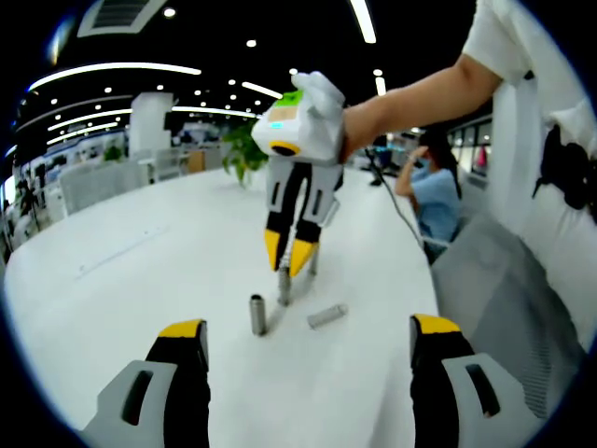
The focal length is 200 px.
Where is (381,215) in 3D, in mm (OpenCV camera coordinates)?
(251, -44, 622)

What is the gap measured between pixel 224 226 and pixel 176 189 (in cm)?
49.9

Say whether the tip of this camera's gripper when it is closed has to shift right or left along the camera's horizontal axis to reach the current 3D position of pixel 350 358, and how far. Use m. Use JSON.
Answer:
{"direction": "right", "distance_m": 0.045}

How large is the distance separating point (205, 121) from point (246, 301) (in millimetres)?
6134

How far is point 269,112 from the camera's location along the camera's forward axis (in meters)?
0.146

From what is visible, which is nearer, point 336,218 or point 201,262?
point 201,262

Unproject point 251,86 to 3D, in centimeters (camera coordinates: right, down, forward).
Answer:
(-145.7, -385.5, 422.5)

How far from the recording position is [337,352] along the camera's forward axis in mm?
185

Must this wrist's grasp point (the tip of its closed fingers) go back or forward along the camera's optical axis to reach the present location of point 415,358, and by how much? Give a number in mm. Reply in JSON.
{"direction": "back", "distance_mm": 45}

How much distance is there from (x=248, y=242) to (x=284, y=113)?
29.4cm

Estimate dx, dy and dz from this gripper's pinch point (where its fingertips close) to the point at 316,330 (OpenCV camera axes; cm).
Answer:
(1.0, 6.3, 9.7)

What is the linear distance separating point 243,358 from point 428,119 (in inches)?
14.45

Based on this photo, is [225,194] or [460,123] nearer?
[225,194]

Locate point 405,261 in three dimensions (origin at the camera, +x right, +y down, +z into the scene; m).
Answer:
(0.208, 0.069, 0.370)

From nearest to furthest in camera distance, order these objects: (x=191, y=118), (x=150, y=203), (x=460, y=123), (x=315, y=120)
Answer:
(x=315, y=120)
(x=150, y=203)
(x=460, y=123)
(x=191, y=118)

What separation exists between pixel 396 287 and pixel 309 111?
289 millimetres

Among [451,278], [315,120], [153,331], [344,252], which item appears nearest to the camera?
[315,120]

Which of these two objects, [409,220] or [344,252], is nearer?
[344,252]

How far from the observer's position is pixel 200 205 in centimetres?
55.0

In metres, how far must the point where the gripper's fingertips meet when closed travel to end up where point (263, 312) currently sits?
0.089

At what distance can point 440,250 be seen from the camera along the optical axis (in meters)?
0.940

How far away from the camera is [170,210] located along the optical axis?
0.499 meters

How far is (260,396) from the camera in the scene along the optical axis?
130 millimetres

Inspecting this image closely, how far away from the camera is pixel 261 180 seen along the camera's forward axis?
2.339 ft

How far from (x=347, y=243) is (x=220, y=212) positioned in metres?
0.350

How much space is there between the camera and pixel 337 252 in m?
0.386

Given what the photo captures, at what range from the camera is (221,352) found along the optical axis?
0.167m
